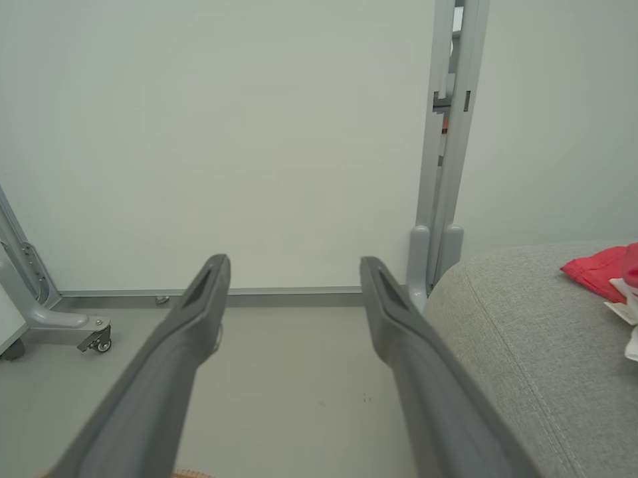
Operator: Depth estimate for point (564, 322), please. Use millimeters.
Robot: 298 mm
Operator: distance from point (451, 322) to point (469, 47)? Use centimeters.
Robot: 44.8 cm
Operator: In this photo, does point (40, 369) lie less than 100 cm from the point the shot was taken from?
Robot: yes
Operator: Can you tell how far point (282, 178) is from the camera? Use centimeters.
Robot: 65.1 cm
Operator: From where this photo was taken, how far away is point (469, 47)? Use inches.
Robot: 21.4 in
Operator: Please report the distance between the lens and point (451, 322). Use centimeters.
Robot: 37.8 cm
